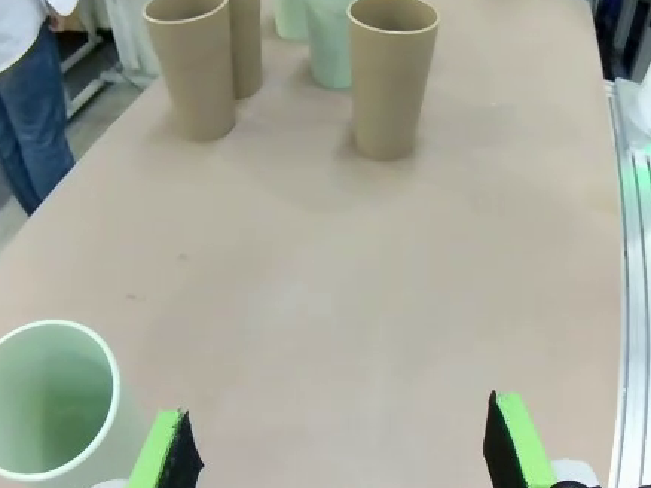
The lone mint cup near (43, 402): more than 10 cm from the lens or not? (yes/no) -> yes
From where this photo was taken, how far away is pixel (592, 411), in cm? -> Estimated at 38.9 cm.
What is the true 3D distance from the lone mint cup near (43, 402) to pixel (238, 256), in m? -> They're about 0.241 m apart.
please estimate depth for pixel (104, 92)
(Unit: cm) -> Depth: 222.4 cm.
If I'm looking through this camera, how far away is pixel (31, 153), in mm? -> Roughly 1263 mm.
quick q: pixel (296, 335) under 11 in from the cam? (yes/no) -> no
